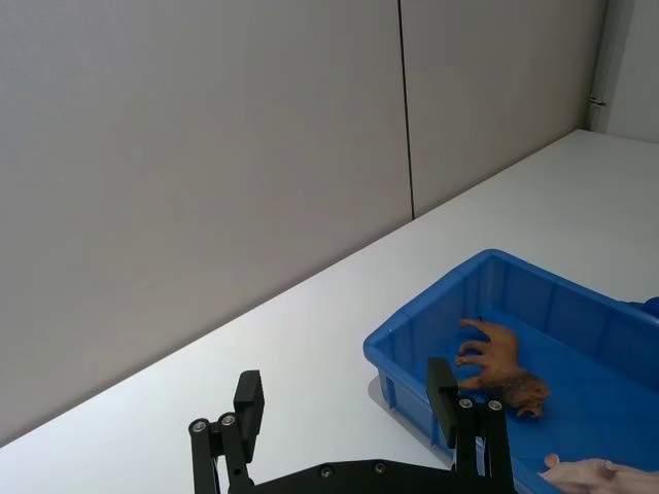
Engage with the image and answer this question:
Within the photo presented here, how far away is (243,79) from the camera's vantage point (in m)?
0.383

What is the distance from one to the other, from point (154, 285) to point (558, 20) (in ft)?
2.205

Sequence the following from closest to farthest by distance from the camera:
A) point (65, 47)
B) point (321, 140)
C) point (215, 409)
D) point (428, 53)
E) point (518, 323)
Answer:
point (65, 47) < point (215, 409) < point (518, 323) < point (321, 140) < point (428, 53)

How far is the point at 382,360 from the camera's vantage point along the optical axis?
304 millimetres

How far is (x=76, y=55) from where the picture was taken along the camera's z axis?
0.303 meters

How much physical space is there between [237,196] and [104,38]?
0.578 feet

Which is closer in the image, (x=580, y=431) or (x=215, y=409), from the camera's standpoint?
(x=580, y=431)

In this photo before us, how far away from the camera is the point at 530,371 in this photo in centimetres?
35.4

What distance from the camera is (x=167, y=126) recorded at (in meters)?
0.359

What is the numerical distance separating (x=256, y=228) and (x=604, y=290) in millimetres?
378

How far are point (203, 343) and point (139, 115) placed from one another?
23.9 cm

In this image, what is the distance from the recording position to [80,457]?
0.346m

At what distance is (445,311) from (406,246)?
0.180 m

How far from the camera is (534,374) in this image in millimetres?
350

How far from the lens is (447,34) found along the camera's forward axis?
1.648 ft

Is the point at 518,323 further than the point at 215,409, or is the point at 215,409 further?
the point at 518,323

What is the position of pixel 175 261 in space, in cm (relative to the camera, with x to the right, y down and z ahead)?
(-15.8, 2.1, 41.2)

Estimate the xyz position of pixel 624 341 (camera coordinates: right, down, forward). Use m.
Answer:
(0.234, 0.080, 0.320)

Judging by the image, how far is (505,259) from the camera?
14.98 inches

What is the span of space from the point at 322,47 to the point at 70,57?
0.749ft

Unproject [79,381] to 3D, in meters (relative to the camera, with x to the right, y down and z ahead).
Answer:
(-0.248, 0.138, 0.397)

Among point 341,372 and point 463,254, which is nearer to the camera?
point 341,372

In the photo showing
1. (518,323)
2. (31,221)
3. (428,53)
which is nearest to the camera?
(31,221)
